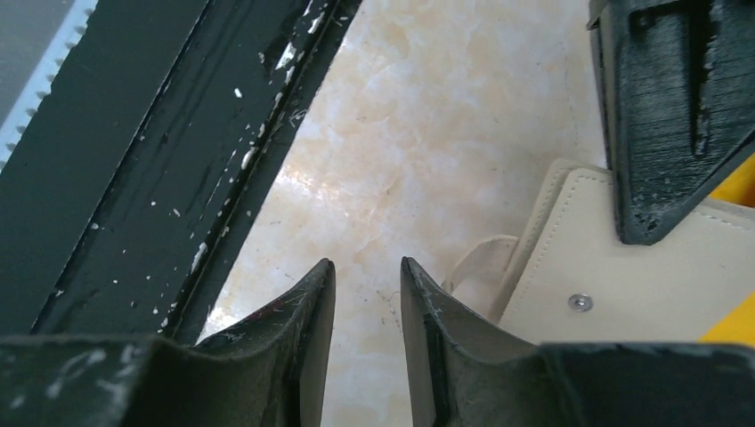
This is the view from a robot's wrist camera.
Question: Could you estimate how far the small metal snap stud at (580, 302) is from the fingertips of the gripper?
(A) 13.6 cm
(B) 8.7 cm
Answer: B

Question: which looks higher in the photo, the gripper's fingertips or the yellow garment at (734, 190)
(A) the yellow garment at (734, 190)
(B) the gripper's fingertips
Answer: A

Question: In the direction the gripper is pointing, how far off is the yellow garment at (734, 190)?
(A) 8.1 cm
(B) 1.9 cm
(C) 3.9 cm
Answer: A

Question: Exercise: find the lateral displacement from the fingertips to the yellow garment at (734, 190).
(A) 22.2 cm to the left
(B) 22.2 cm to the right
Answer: B

